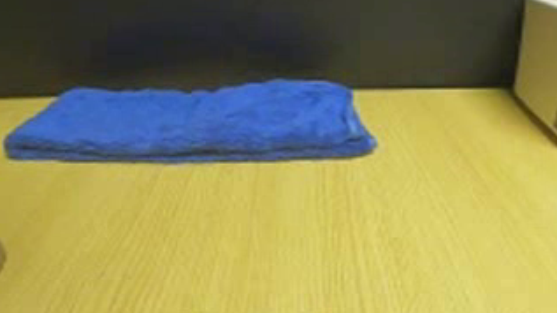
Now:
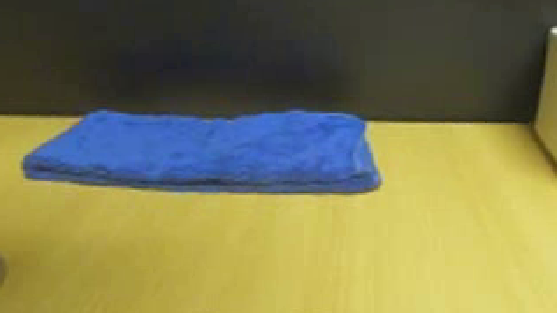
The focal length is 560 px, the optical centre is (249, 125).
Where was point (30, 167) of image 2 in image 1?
[14, 147]
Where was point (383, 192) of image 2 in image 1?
[379, 155]
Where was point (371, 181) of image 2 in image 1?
[367, 145]
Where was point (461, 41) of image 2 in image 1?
[440, 8]
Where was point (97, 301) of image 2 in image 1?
[106, 275]
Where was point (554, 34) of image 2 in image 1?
out of view
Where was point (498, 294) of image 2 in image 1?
[508, 246]
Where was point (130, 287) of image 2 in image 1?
[139, 259]
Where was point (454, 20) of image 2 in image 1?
out of view
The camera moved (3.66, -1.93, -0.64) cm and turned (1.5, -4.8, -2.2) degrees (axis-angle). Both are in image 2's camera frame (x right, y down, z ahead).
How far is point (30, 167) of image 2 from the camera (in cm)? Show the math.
In image 1: (14, 147)
Lens distortion: too large to triangulate
Depth by eye: about 56.2 cm
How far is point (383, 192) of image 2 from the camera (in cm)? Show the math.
In image 1: (379, 155)
Lens distortion: too large to triangulate
Depth by eye: about 52.3 cm
